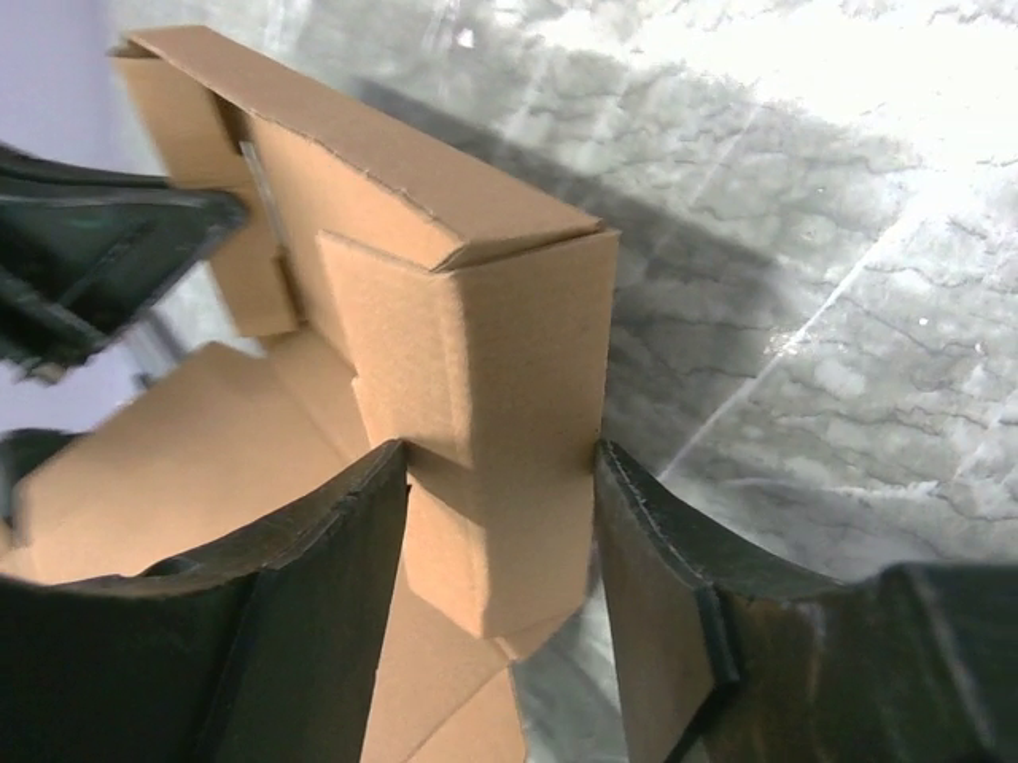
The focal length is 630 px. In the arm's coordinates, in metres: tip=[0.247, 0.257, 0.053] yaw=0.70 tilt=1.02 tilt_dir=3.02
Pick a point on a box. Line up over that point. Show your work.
Box: at (422, 294)
Going straight down, the gripper lands at: (498, 455)
Gap right in the image: about 0.017 m (measured parallel to the ground, though from here the point appears left of the landing spot)
Gap up in the image: about 0.040 m
Image right, in the arm's axes = (cos(yaw), sin(yaw)) = (cos(0.70), sin(0.70)) = (0.765, 0.644)
Image up, in the arm's axes = (-sin(yaw), cos(yaw)) = (-0.644, 0.765)
Move = gap right * image right + gap up * image up = 0.017 * (0.765, 0.644) + 0.040 * (-0.644, 0.765) = (-0.013, 0.042) m
Target = tip + move = (0.247, 0.257) + (-0.013, 0.042) = (0.234, 0.299) m
Length of the move = sqrt((-0.013)^2 + 0.042^2) = 0.044 m
Lined up to begin with (within 0.02 m)? 0.044 >= 0.02, so no
